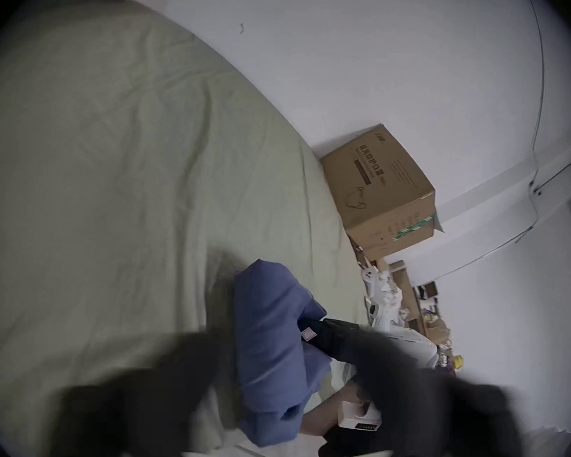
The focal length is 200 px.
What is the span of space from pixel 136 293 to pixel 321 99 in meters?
1.18

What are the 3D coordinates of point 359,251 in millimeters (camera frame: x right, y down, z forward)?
(418, 126, 1070)

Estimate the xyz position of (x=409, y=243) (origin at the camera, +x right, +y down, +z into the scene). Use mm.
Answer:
(827, 89, 1161)

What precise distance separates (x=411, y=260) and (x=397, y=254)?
1.270 feet

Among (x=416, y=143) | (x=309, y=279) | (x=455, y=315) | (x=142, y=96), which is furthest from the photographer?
(x=455, y=315)

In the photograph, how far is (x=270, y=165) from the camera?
0.50 meters

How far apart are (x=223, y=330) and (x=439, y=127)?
1.73m

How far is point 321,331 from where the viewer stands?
265mm

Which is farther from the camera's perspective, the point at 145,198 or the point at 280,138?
the point at 280,138

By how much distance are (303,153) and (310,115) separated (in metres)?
0.32

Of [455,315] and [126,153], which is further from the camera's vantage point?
[455,315]

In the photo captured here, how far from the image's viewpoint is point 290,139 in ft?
2.80

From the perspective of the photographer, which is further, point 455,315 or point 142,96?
point 455,315

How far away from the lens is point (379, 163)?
1002 millimetres

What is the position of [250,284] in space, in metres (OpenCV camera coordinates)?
(-0.035, 0.055, 0.192)

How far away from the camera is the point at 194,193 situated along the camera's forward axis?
0.800 ft

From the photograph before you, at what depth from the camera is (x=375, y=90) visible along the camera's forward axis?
35.65 inches

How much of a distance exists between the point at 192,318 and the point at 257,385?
0.09 meters

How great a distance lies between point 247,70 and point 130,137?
0.89 metres

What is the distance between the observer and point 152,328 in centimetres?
12.8

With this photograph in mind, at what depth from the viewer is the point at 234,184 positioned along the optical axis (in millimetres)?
331

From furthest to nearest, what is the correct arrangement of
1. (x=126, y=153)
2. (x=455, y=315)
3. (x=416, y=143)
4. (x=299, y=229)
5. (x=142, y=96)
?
1. (x=455, y=315)
2. (x=416, y=143)
3. (x=299, y=229)
4. (x=142, y=96)
5. (x=126, y=153)

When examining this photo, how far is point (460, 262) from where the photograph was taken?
222.5 centimetres
